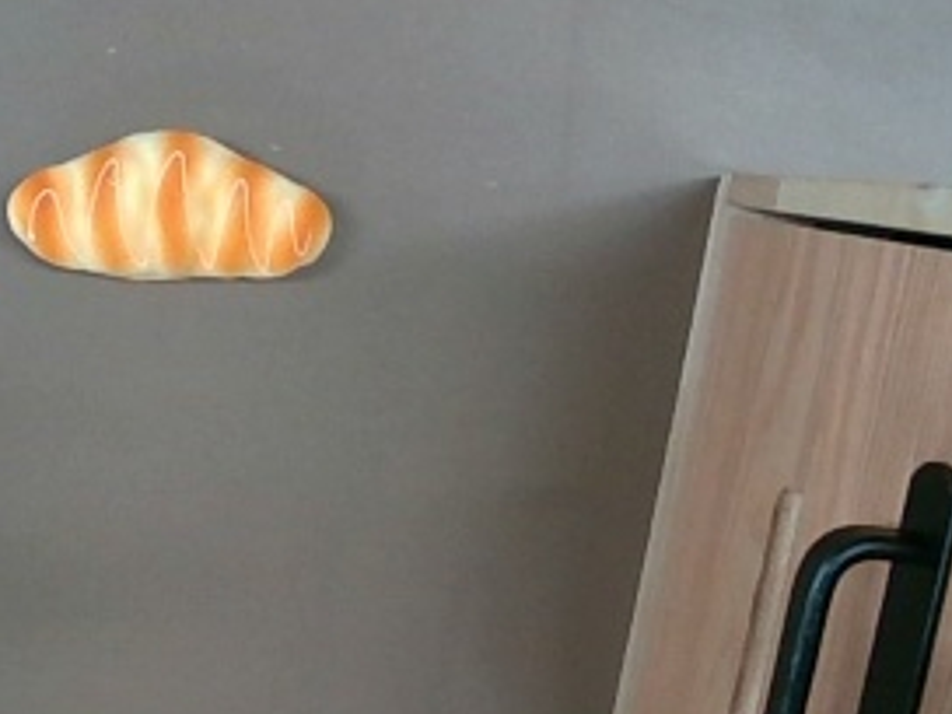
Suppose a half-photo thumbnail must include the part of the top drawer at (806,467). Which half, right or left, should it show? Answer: Right.
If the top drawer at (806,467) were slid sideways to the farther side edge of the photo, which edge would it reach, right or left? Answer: Left.
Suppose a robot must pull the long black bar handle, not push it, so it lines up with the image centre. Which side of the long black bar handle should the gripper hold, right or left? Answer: Left.
